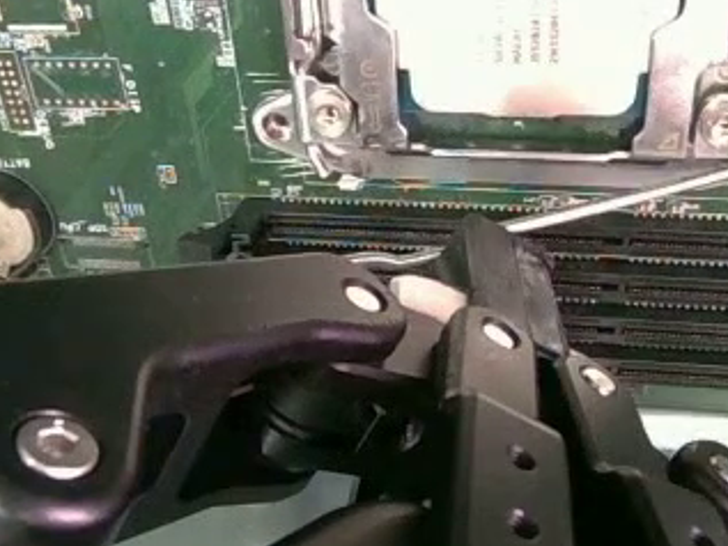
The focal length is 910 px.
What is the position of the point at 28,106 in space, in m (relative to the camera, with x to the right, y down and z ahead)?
(-0.068, -0.034, 0.191)

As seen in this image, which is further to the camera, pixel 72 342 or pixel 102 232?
pixel 102 232

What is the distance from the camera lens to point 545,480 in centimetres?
9.0

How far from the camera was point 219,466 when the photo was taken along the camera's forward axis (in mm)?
107

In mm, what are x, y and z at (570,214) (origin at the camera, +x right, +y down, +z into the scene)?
(39, -11, 171)

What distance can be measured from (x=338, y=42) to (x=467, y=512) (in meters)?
0.10

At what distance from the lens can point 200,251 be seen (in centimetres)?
17.6

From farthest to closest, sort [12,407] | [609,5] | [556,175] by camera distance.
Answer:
[556,175] > [609,5] > [12,407]

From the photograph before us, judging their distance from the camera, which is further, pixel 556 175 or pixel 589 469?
pixel 556 175

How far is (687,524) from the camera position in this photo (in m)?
0.09

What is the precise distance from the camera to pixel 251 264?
108mm

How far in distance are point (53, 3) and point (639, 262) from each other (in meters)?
0.12

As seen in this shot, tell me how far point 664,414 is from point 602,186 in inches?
2.27

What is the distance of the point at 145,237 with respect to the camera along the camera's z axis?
202 millimetres

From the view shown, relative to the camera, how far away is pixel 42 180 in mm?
200

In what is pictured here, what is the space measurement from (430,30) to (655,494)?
9.0 cm

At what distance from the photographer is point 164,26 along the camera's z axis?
17.5 centimetres

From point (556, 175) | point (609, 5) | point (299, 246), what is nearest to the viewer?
point (609, 5)

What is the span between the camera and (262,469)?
0.11m

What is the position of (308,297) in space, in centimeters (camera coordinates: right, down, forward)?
(-0.6, 0.3, 10.7)

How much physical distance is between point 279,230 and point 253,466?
0.272 feet

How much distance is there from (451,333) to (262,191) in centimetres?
8.3

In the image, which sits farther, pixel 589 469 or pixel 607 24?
pixel 607 24
